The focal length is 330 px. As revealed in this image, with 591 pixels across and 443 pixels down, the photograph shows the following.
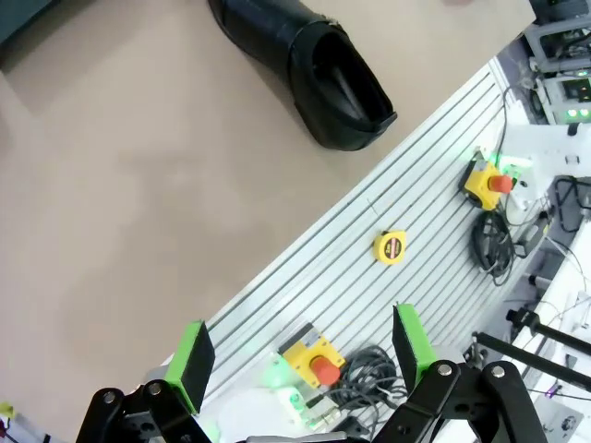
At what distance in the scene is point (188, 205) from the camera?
33.8 centimetres

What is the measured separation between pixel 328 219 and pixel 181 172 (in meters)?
0.291

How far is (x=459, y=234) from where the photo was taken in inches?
27.34

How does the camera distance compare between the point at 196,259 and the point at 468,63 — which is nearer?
the point at 196,259

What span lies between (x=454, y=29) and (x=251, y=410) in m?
0.750

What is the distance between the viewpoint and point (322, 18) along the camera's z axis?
0.915ft

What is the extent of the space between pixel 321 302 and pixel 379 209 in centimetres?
19.6

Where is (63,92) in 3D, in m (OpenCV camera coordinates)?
(-0.242, -0.138, 0.267)

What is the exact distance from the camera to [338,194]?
0.404 metres

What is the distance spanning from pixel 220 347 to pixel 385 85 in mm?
469

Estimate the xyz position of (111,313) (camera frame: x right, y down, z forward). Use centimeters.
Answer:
(-20.2, 9.4, 31.6)

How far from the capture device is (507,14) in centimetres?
51.8

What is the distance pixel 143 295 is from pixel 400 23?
493 millimetres

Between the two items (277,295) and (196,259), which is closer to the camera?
(196,259)

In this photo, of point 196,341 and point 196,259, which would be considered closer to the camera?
point 196,341

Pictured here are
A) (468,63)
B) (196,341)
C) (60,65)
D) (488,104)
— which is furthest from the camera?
(488,104)

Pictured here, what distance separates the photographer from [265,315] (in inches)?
21.20

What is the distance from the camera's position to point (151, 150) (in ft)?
1.035

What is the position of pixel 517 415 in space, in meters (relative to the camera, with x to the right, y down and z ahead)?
(0.061, 0.052, 0.068)

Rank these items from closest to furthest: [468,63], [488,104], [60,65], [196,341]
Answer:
1. [196,341]
2. [60,65]
3. [468,63]
4. [488,104]

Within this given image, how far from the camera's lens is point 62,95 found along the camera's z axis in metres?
0.267

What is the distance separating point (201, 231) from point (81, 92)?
200mm

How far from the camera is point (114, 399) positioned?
8.8cm
